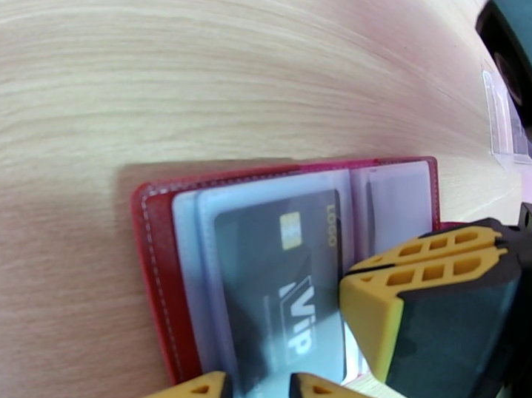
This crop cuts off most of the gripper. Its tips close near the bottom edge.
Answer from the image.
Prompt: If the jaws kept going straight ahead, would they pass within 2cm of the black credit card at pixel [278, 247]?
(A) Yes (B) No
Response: B

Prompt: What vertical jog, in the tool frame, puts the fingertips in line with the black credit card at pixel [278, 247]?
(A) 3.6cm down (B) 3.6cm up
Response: B

